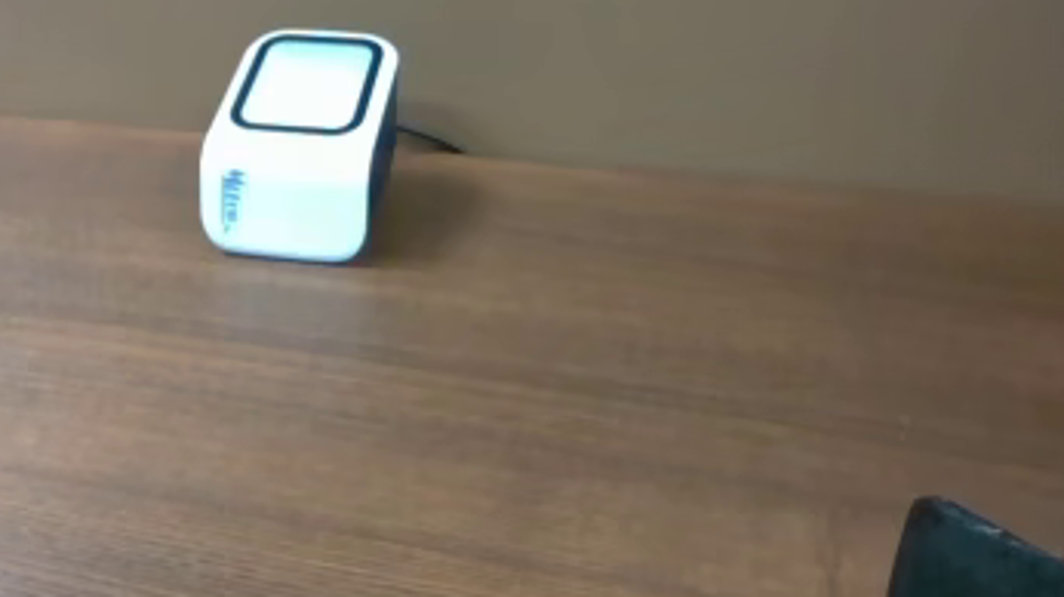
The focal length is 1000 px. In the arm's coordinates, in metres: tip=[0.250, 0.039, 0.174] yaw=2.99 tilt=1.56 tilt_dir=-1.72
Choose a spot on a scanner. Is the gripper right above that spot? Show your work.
Scanner: at (302, 146)
Spot straight below the gripper: below the image
Error right in the image: about -0.057 m
Error up in the image: about 0.392 m
Image right, in the arm's axes = (cos(yaw), sin(yaw)) = (cos(2.99), sin(2.99)) = (-0.989, 0.151)
Image up, in the arm's axes = (-sin(yaw), cos(yaw)) = (-0.151, -0.989)
Move = error right * image right + error up * image up = -0.057 * (-0.989, 0.151) + 0.392 * (-0.151, -0.989) = (-0.003, -0.396) m
New position = tip + move = (0.250, 0.039) + (-0.003, -0.396) = (0.247, -0.357) m
Length of the move = sqrt((-0.003)^2 + (-0.396)^2) = 0.396 m
Lined up (within 0.02 m)? 0.396 >= 0.02, so no
